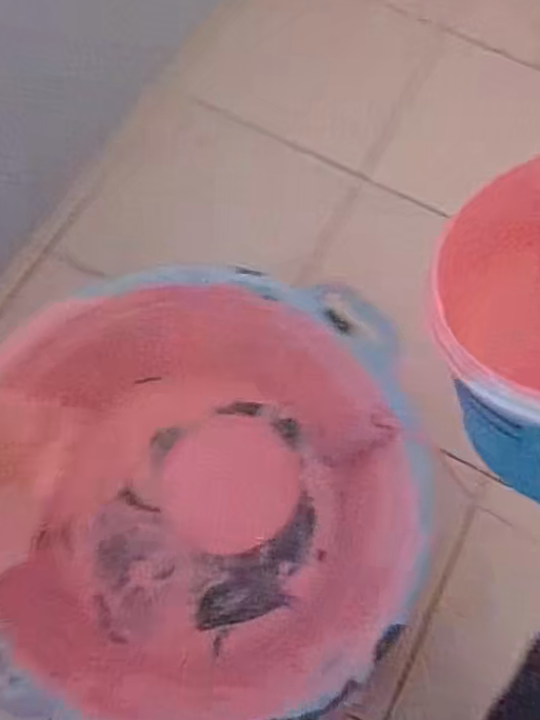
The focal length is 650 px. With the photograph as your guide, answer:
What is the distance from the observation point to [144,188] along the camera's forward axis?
89.6 centimetres

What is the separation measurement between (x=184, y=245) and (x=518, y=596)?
61.1cm

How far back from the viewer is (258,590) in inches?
27.62

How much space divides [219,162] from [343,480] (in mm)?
487

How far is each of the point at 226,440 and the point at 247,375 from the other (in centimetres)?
8.0

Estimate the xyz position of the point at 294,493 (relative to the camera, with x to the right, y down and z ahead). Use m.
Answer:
(0.028, 0.157, 0.758)

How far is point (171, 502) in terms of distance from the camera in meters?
0.739

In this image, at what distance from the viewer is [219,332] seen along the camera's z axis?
0.724 metres

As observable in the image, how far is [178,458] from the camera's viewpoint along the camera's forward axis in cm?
73.9

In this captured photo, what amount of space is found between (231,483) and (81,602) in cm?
20.6

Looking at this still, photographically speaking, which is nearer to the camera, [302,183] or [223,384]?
[223,384]

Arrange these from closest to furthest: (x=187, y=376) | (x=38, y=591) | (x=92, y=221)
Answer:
(x=38, y=591) → (x=187, y=376) → (x=92, y=221)

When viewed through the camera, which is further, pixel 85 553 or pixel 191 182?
pixel 191 182

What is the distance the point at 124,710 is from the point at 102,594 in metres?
0.158

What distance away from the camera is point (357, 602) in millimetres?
631

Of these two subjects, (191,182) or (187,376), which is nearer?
(187,376)

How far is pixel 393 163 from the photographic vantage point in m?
0.926

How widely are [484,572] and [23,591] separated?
472mm

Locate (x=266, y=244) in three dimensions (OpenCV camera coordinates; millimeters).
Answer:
(-6, -164, 936)

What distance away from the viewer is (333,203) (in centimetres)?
92.2

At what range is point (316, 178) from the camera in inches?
36.32

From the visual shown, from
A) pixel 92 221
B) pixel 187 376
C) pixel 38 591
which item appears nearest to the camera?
pixel 38 591

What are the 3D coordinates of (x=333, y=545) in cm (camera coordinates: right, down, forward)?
(6.7, 20.0, 69.4)
